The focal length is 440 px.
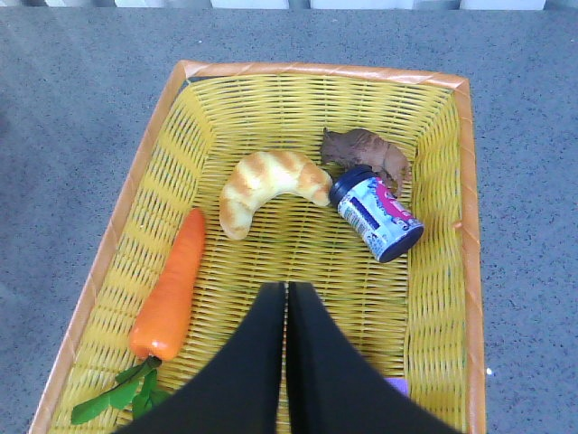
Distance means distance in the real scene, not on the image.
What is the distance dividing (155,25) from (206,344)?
1.393 ft

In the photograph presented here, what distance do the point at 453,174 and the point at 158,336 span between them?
0.909 ft

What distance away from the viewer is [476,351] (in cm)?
30.4

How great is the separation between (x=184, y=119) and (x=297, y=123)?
11.5 centimetres

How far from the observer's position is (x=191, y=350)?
0.376 meters

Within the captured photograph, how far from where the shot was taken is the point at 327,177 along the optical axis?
0.423 metres

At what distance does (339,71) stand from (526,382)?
31.2cm

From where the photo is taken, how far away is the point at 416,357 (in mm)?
348

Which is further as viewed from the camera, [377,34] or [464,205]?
[377,34]

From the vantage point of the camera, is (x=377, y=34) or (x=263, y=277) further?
(x=377, y=34)

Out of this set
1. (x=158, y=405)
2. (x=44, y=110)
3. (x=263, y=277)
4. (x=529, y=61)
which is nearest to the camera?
(x=158, y=405)

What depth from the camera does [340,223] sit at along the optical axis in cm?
42.1

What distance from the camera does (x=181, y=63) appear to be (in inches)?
17.70

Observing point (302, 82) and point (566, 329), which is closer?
point (566, 329)

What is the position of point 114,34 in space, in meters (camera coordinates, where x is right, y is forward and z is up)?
(-0.225, 0.588, 0.225)

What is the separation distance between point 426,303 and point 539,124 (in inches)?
9.53

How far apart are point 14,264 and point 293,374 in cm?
44.7

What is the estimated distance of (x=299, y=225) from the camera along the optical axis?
424 millimetres

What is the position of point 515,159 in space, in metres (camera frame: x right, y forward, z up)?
(0.228, 0.446, 0.047)

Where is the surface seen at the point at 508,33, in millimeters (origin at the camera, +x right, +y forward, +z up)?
(259, 523, 201)

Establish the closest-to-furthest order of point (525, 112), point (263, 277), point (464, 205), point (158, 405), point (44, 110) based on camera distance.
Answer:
1. point (158, 405)
2. point (464, 205)
3. point (263, 277)
4. point (525, 112)
5. point (44, 110)

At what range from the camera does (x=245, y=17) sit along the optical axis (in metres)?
0.580

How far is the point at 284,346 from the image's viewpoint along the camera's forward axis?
100mm
